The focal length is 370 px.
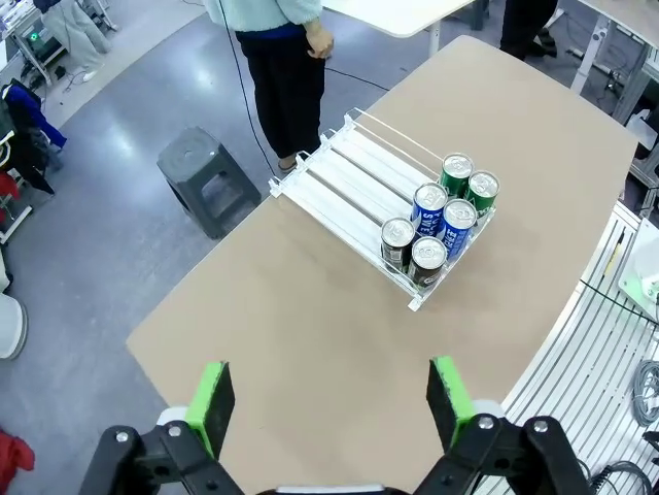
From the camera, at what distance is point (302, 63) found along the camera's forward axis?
1.148m

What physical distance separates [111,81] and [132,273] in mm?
1986

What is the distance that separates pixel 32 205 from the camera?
6.961 ft

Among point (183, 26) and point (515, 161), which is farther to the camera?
point (183, 26)

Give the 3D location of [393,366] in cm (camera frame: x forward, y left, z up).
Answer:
(59.3, -10.6, -19.3)

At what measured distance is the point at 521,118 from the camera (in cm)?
76.6

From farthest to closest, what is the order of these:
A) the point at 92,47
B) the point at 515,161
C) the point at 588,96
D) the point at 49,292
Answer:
the point at 92,47 → the point at 588,96 → the point at 49,292 → the point at 515,161

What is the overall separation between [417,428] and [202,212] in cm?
134.0

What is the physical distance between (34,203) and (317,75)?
235.1 cm

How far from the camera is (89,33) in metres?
2.458

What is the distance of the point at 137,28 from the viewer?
2988mm

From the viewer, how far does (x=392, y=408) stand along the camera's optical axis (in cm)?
56.5

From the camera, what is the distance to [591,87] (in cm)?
195.7

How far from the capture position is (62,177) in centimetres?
218.3

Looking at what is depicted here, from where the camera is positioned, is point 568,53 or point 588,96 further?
point 568,53

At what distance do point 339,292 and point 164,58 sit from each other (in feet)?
9.576

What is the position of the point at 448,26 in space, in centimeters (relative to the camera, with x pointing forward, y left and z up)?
(233.5, -88.7, 168.4)

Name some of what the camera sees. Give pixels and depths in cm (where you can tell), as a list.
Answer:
- lanes (350, 171): 75.1 cm
- grey stool (211, 186)
